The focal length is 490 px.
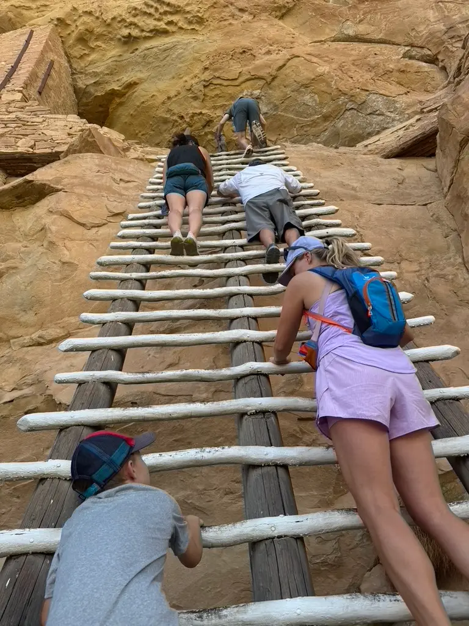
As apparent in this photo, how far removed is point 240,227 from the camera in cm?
262

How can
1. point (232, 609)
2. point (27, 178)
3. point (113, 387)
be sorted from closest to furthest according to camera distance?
1. point (232, 609)
2. point (113, 387)
3. point (27, 178)

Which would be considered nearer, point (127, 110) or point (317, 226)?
point (317, 226)

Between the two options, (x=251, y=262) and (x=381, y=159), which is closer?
(x=251, y=262)

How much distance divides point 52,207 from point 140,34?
17.3 ft

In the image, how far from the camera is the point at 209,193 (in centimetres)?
293

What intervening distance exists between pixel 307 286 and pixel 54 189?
237 cm

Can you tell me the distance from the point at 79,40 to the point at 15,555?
7550 millimetres

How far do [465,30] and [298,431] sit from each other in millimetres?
6610

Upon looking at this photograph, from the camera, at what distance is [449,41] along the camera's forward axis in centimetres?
637

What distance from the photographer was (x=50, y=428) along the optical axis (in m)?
1.36

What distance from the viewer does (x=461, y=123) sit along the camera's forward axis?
2.84 metres

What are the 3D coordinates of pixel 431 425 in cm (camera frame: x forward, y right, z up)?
(110, 44, -25)

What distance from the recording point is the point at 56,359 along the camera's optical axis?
2195mm

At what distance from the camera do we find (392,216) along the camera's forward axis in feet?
9.81

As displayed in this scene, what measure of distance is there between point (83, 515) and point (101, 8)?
7934 millimetres

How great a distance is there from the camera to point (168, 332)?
2.32 metres

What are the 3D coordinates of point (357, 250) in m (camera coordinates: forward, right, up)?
(2.38, 0.60, 0.30)

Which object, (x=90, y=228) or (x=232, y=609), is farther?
(x=90, y=228)

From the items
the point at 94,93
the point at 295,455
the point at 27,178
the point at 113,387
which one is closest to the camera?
the point at 295,455

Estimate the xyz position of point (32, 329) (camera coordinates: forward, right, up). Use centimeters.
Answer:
(241, -100, -8)

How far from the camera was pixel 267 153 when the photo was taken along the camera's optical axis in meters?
4.03

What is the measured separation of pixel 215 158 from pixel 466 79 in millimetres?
1929
